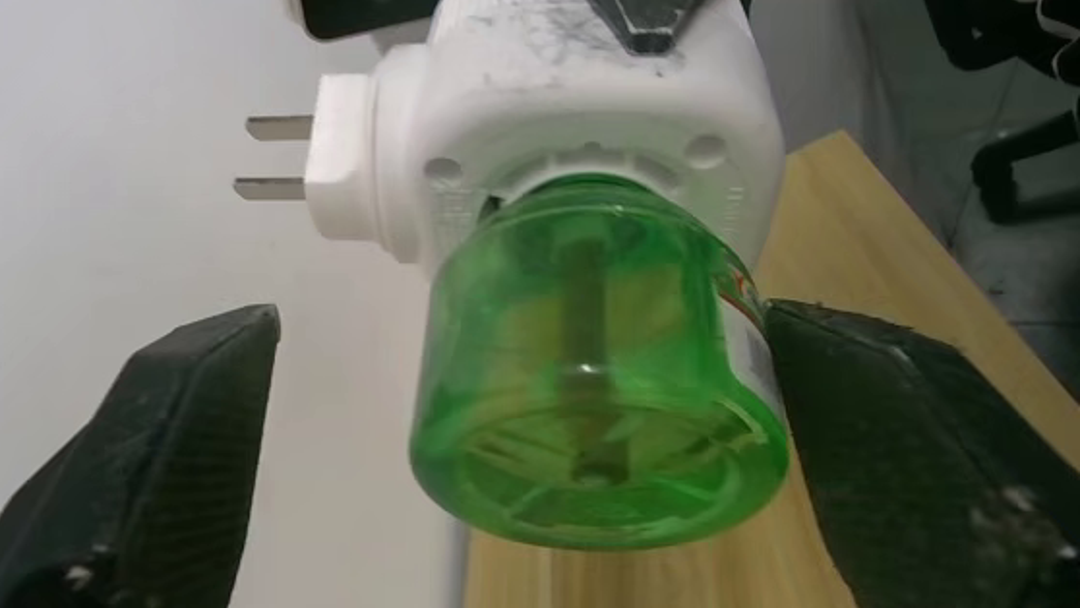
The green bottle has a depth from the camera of 83 millimetres.
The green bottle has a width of 40 millimetres.
